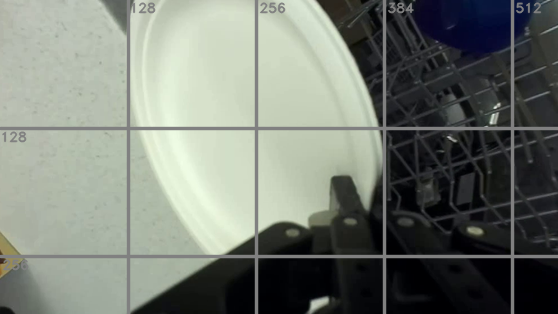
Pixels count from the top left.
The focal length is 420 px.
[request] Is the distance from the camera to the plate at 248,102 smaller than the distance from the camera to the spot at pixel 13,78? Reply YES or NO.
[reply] YES
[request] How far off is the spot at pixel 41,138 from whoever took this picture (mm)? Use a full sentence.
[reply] The range from the camera to the spot at pixel 41,138 is 339 mm.
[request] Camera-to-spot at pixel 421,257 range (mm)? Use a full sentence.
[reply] From where the picture was taken, the spot at pixel 421,257 is about 102 mm away.
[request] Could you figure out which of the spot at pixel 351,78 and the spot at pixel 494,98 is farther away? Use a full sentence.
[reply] Between the spot at pixel 351,78 and the spot at pixel 494,98, the object deeper in the scene is the spot at pixel 494,98.
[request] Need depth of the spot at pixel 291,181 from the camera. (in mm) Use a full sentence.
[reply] The z-distance from the camera to the spot at pixel 291,181 is 198 mm.
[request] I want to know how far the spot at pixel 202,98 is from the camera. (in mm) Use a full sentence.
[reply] The z-distance from the camera to the spot at pixel 202,98 is 221 mm.
